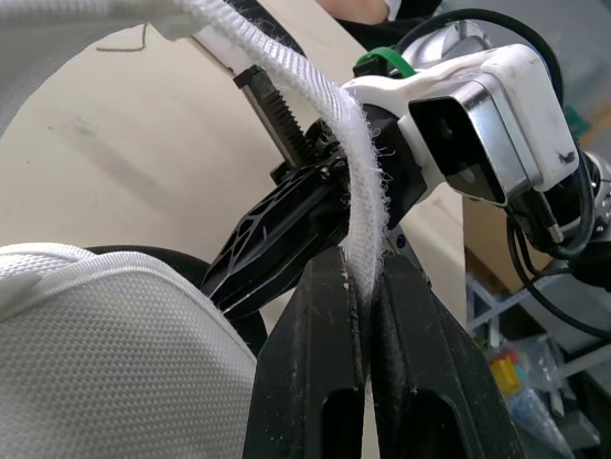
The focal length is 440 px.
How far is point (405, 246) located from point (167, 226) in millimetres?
106

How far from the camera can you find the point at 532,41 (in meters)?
0.203

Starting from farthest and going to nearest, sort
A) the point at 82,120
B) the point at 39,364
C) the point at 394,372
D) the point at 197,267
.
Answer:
the point at 82,120 > the point at 197,267 > the point at 39,364 > the point at 394,372

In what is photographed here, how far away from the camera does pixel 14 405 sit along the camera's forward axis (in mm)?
84

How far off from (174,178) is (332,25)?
17.83 inches

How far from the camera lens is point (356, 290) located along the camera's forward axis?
0.080m

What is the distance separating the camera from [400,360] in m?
0.063

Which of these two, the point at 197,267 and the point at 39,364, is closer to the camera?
the point at 39,364

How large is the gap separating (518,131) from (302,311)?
9.6cm

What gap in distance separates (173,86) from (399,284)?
23.4cm

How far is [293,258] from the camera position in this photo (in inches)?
5.89

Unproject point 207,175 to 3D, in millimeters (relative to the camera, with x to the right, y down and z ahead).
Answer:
(-53, -29, 236)

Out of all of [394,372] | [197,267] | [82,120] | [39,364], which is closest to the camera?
[394,372]

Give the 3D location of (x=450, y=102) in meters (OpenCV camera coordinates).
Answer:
(0.044, -0.038, 0.129)

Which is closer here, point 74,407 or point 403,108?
point 74,407

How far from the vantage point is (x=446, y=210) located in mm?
418

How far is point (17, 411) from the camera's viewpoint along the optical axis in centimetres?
8.4

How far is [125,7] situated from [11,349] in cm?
6.9

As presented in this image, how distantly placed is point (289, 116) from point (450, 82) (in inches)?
2.62

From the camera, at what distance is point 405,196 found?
17.0 centimetres

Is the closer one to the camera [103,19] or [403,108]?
[103,19]

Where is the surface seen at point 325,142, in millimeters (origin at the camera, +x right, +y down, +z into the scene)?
(9, -37, 185)

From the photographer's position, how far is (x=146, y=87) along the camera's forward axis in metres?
0.249
